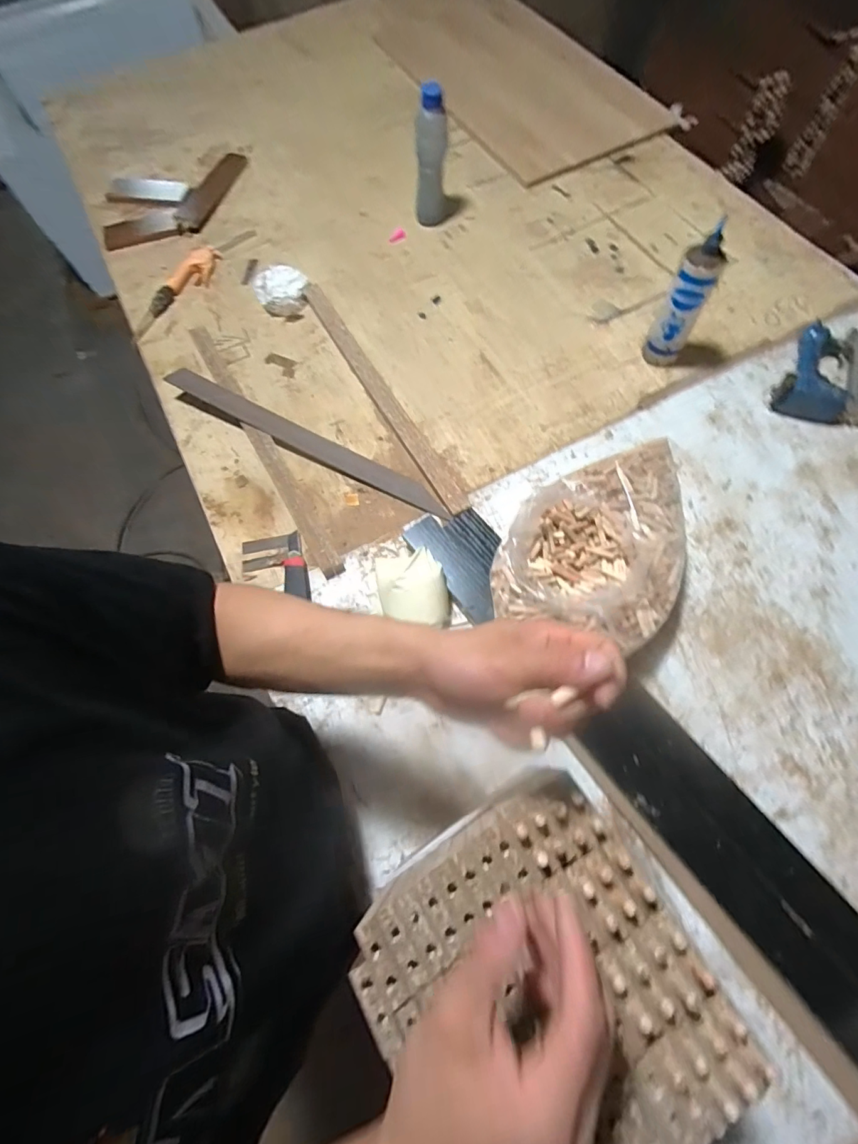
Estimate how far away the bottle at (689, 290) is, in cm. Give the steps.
Edges: (725, 216), (656, 365)
True size parallel to the image plane: about 25.1 cm
Apparent size = sqrt((725 - 656)^2 + (365 - 216)^2) = 164 px
Focal length: about 480 px
Distance = focal length * true size / apparent size = 480 * 25.1 / 164 = 73.5 cm
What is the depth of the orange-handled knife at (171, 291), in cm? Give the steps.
Edges: (219, 252), (134, 337)
True size parallel to the image plane: about 22.9 cm
Apparent size = sqrt((219 - 134)^2 + (337 - 252)^2) = 120 px
Distance = focal length * true size / apparent size = 480 * 22.9 / 120 = 91.6 cm
